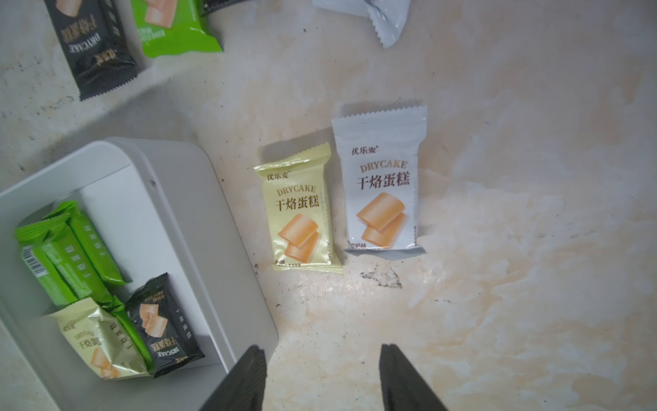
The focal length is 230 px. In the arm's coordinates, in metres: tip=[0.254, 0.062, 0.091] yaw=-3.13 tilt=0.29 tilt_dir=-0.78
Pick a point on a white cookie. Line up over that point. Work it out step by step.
White cookie: pixel (382, 188)
Where the gripper would land: (348, 257)
Gap right in the picture ≈ 0.021 m
Gap up in the picture ≈ 0.052 m
Picture right, in the arm's axes = (cos(yaw), sin(yaw)) = (cos(-3.13), sin(-3.13)) = (-1.000, -0.012)
Picture up, in the arm's axes = (-sin(yaw), cos(yaw)) = (0.012, -1.000)
Move = gap right * picture right + gap up * picture up = 0.021 * (-1.000, -0.012) + 0.052 * (0.012, -1.000) = (-0.020, -0.052) m
New position = tip + move = (0.254, 0.062) + (-0.020, -0.052) = (0.234, 0.010) m
Length of the move = sqrt((-0.020)^2 + (-0.052)^2) = 0.056 m
Lined up already (within 0.02 m)? 0.056 >= 0.02, so no
